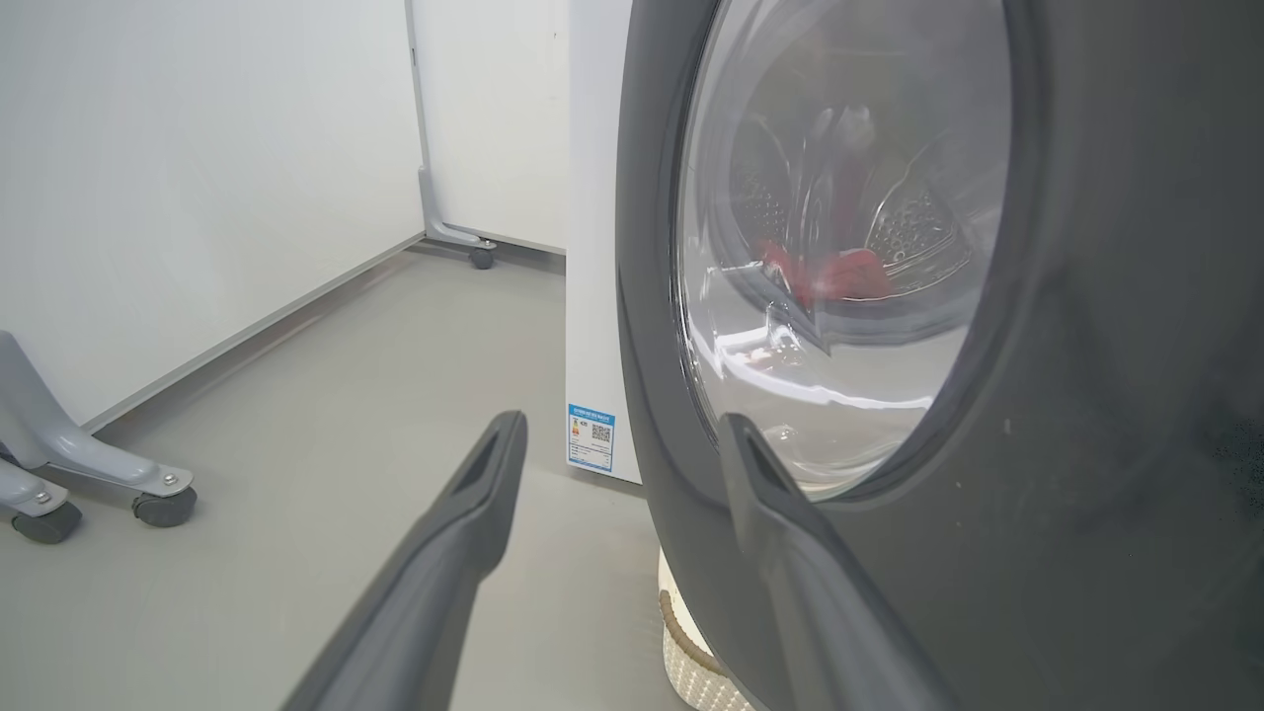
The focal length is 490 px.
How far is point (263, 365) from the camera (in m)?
0.808
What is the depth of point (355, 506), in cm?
59.5
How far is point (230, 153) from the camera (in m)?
0.728
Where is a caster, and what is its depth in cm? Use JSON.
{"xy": [164, 512], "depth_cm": 55.3}
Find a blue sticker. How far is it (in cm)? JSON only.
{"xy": [590, 440], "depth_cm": 62.2}
